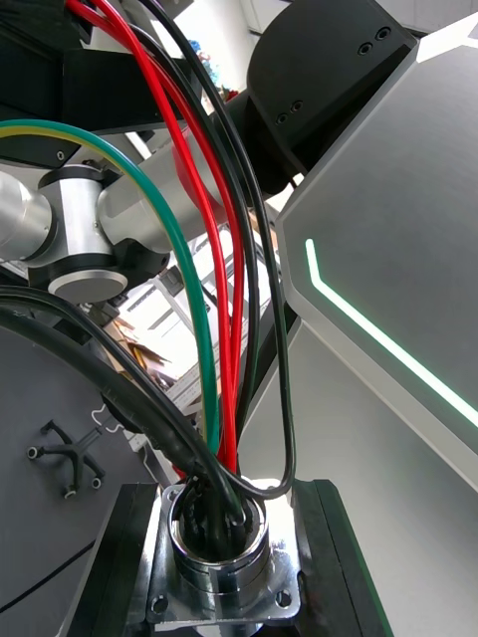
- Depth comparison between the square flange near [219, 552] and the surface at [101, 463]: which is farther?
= surface at [101, 463]
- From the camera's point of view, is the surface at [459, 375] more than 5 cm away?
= yes
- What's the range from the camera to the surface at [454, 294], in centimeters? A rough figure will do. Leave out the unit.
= 13
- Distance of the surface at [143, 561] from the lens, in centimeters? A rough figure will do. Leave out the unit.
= 8
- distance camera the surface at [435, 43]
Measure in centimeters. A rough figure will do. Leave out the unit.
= 16
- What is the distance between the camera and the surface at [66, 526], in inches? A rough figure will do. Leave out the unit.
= 64
